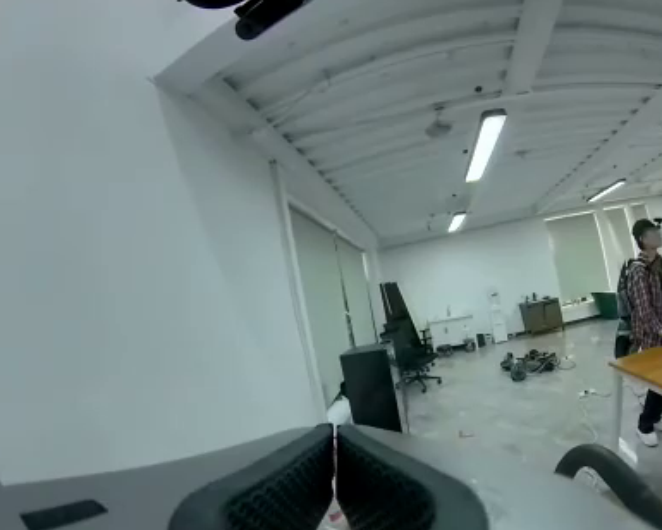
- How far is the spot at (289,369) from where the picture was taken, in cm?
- Roughly 160.8 cm.
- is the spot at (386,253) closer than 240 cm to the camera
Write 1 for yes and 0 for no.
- 0
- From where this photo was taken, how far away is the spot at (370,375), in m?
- Roughly 1.954 m.
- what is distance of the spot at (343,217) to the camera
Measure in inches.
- Close to 151.4 in.
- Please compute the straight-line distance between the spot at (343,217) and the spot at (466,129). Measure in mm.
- Just about 2034 mm.
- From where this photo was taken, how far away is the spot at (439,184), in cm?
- It's 345.5 cm away.
